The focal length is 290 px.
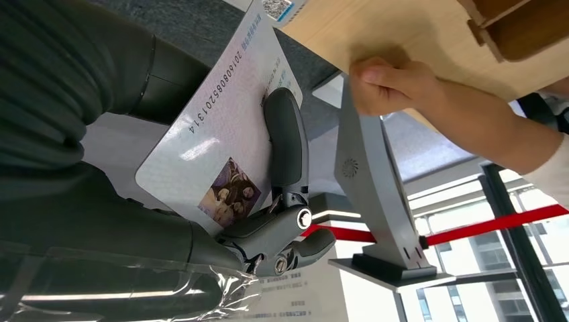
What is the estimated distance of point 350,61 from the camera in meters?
0.37

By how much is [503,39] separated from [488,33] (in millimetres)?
10

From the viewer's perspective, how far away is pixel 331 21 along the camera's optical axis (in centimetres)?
30.7

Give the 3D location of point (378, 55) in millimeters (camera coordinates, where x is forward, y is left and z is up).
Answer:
(363, -119, 139)

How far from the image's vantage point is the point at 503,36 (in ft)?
0.62

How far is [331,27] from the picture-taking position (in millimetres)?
314

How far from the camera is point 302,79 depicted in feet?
4.91

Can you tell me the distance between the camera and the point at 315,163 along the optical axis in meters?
2.43

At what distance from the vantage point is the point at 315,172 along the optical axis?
258.2 cm

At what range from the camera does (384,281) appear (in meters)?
0.95

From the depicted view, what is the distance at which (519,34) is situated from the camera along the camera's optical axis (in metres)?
0.18

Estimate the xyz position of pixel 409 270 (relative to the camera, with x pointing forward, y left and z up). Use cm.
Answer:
(95.9, -42.0, -35.3)

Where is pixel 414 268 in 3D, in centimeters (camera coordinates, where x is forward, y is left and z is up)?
(97.8, -44.5, -35.3)
